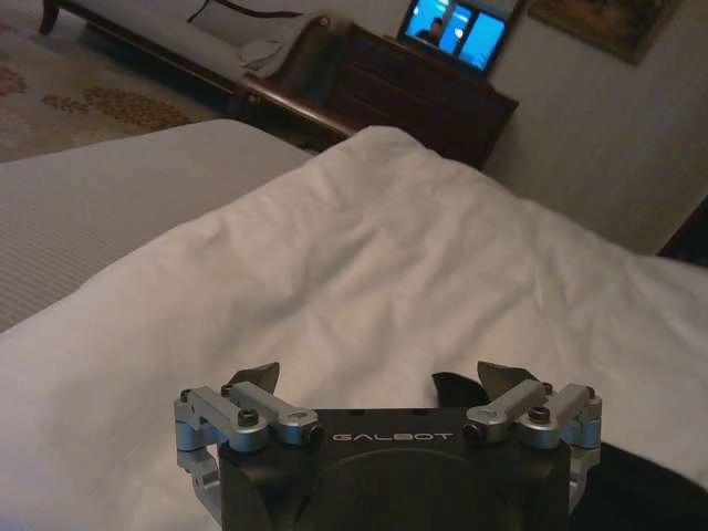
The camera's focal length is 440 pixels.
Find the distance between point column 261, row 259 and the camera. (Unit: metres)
The depth is 0.453 m.
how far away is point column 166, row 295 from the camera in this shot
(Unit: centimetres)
About 33.2 cm.
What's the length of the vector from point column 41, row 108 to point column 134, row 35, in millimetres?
About 1142 mm, straight-line.
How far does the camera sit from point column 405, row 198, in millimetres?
It's 898 mm away.
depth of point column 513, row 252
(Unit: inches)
About 33.5 in from the camera.
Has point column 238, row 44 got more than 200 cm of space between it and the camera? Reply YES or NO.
YES
